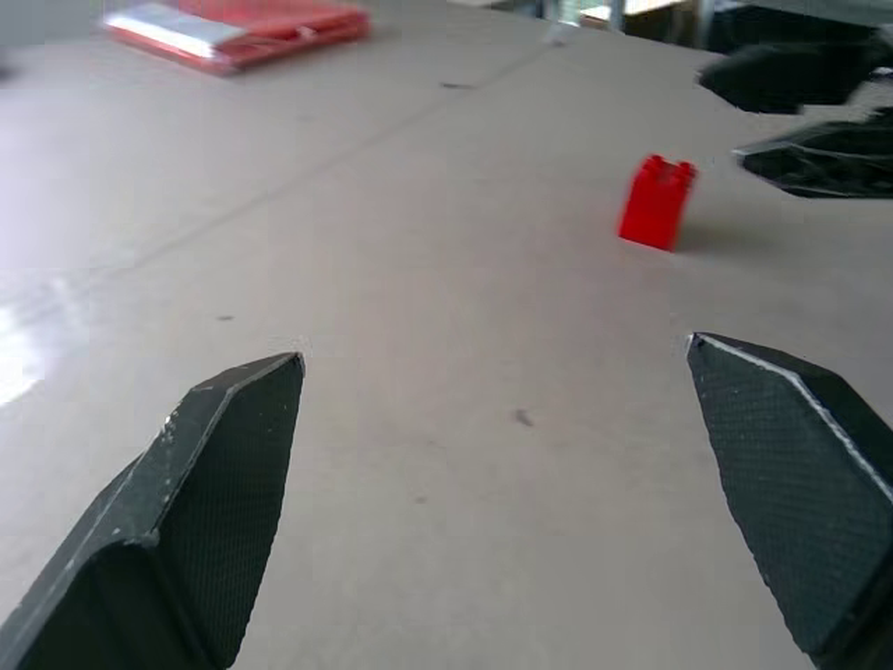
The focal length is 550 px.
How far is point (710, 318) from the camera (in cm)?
26.7
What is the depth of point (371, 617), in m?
0.158
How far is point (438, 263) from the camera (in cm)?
30.1
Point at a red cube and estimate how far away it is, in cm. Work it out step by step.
Pixel: (655, 201)
Edge pixels: (643, 245), (667, 160)
Size in pixels = sqrt((667 - 643)**2 + (245 - 160)**2) = 88 px
Physical size ~ 4.8 cm
Depth = focal length * physical size / size in pixels = 550 * 4.8 / 88 = 30.0 cm
